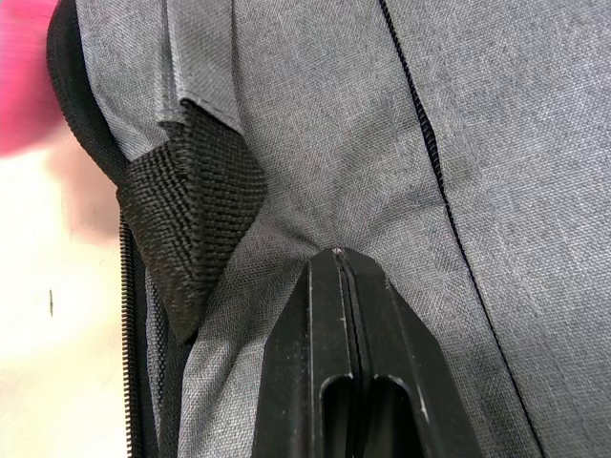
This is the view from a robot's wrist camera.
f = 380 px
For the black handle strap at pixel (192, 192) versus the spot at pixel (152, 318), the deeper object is the spot at pixel (152, 318).
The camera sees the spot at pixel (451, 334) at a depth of 9 cm.
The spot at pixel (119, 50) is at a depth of 9 cm.
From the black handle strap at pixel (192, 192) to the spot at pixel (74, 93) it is 5 cm.
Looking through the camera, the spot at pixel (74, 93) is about 9 cm away.
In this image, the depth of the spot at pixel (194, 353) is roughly 9 cm.
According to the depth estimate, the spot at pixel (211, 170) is 8 cm from the camera.
